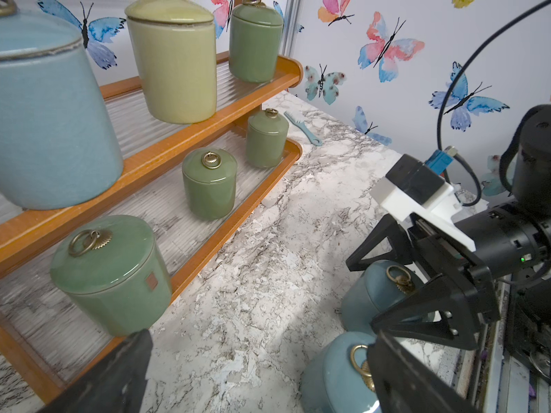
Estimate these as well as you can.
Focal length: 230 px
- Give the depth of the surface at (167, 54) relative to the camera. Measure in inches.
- That's 7.7 inches.
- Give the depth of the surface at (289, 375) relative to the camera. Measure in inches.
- That's 9.9 inches.
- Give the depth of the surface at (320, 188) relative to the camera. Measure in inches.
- That's 18.8 inches.
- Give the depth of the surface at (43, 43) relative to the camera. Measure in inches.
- That's 4.1 inches.
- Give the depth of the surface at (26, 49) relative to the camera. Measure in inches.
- That's 3.9 inches.
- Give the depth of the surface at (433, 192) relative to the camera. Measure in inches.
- That's 7.6 inches.
